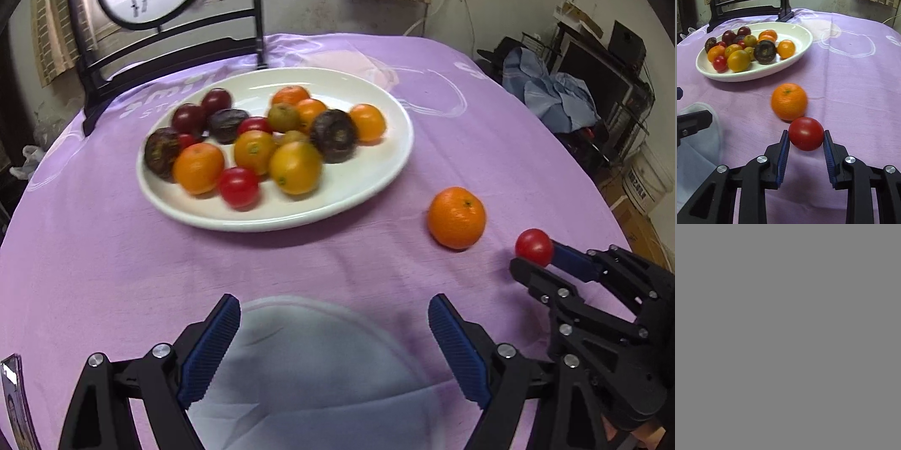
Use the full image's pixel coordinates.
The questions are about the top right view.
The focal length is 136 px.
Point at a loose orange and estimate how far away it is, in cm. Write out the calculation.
Position in the image: (789, 101)
Opposite edges: (784, 120), (793, 83)
Size in the image = √((793 - 784)² + (120 - 83)²) = 38 px
True size ≈ 4.5 cm
Distance from the camera = focal length · true size / size in the image = 136 · 4.5 / 38 = 16.1 cm
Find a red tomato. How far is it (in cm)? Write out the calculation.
Position in the image: (806, 133)
Opposite edges: (788, 134), (823, 134)
Size in the image = 823 - 788 = 35 px
True size ≈ 3.0 cm
Distance from the camera = focal length · true size / size in the image = 136 · 3.0 / 35 = 11.7 cm
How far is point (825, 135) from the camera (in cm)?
11.1
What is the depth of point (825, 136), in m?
0.109
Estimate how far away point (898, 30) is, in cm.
80.4
